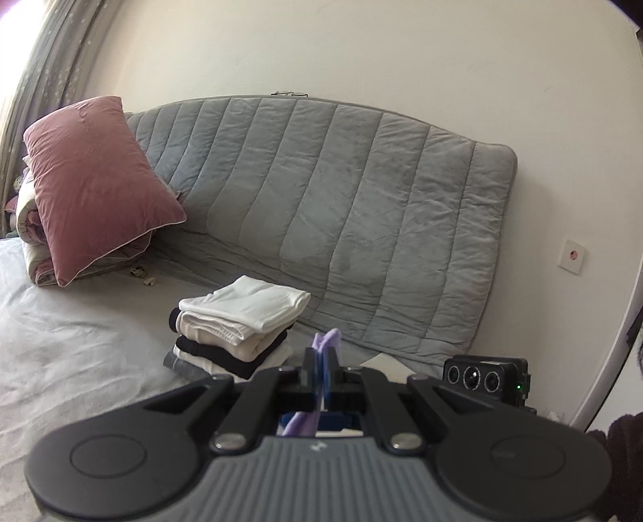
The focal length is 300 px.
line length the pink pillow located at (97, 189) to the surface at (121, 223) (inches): 4.8
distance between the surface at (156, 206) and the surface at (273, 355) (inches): 20.5
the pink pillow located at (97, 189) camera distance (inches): 23.7
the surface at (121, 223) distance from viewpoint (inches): 25.6
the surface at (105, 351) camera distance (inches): 19.0
